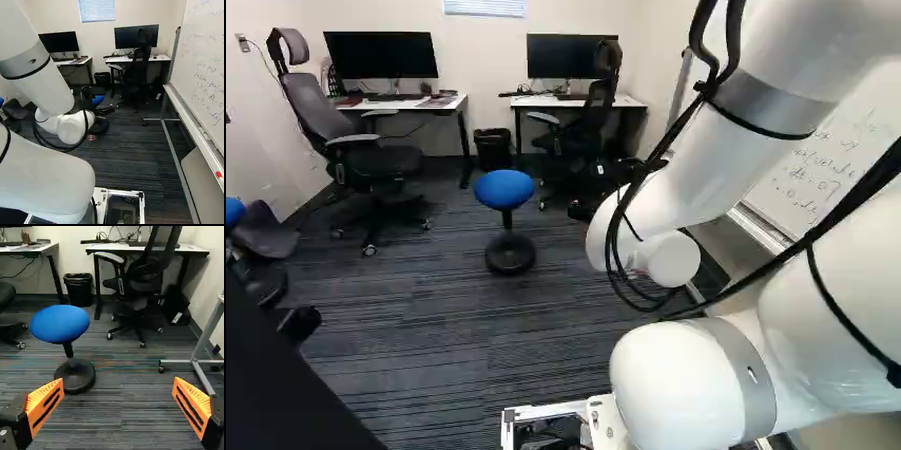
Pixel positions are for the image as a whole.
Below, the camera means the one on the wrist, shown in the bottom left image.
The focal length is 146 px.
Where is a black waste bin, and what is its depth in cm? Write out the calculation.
Position in the image: (79, 289)
Opposite edges: (67, 290), (91, 289)
Apparent span = √((91 − 67)² + (290 − 289)²) = 24 px
Real span ≈ 34.5 cm
Depth = focal length × real span ÷ apparent span = 146 × 34.5 ÷ 24 = 209.9 cm
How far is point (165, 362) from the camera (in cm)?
123.6
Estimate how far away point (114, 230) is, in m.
1.714
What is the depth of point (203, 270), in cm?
156.4
